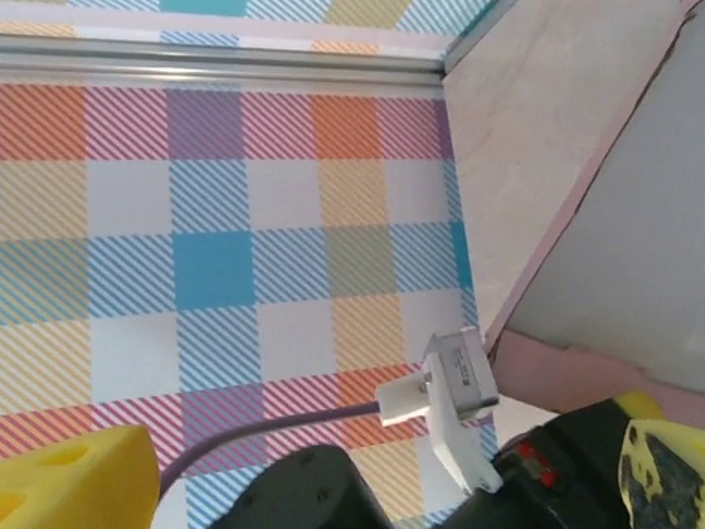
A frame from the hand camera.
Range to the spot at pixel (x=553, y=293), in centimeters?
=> 28.0 centimeters.
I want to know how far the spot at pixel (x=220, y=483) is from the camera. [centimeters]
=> 63.8 centimeters.
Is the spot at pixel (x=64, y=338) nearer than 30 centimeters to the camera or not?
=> No.
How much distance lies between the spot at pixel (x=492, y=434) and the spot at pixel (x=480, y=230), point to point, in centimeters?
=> 24.4 centimeters.
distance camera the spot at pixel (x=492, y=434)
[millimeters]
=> 705 millimeters.
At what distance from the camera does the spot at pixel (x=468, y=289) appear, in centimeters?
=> 76.1 centimeters.
